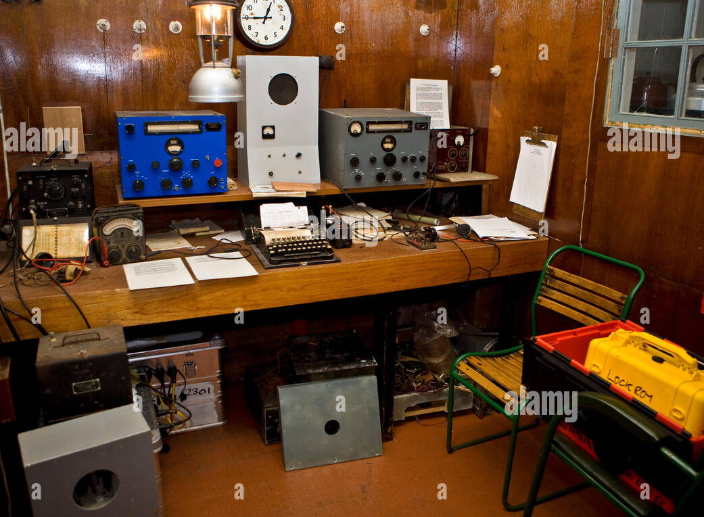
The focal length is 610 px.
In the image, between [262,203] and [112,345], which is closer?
[112,345]

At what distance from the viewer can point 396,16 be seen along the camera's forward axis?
10.4ft

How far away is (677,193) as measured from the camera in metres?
2.28

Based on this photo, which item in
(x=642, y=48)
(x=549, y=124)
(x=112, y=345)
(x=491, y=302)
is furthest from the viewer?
(x=491, y=302)

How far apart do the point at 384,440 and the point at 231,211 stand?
4.51 ft

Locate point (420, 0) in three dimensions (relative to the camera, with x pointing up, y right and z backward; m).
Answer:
(1.35, 0.36, -3.20)

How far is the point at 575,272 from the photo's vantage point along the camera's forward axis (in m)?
2.80

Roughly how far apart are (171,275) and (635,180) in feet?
6.11

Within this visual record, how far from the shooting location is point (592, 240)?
2685mm

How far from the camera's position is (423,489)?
2.46 m

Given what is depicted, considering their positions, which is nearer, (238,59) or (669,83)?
(669,83)

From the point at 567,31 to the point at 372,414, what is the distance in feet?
6.15

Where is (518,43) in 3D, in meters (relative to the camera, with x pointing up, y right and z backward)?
(1.03, 0.79, -2.93)

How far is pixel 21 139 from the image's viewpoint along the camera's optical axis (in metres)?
2.66

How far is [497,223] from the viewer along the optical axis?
9.98 feet

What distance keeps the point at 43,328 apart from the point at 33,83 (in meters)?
1.17

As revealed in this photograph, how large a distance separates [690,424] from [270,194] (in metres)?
1.79

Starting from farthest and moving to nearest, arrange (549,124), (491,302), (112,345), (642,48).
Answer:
(491,302) → (549,124) → (642,48) → (112,345)

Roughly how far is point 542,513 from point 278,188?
5.62 feet

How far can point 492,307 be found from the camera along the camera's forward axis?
11.4 feet

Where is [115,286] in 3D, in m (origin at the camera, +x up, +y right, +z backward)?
(-0.10, -0.87, -2.23)

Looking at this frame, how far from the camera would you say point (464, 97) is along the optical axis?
3.31 meters

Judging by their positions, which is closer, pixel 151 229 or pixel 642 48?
pixel 642 48
